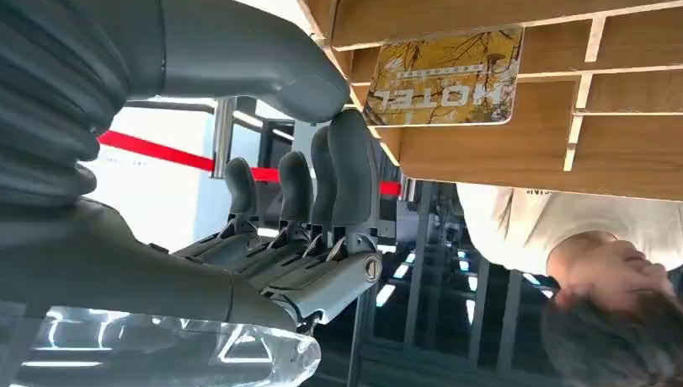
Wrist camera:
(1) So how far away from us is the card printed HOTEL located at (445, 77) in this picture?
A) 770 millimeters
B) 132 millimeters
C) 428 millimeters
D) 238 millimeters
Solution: B
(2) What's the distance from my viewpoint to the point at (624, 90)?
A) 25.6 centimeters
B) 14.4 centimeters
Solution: B
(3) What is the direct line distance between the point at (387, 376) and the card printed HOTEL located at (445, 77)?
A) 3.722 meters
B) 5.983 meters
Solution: A
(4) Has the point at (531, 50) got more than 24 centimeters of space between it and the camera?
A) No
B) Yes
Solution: A
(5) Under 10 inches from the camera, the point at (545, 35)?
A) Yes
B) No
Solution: A
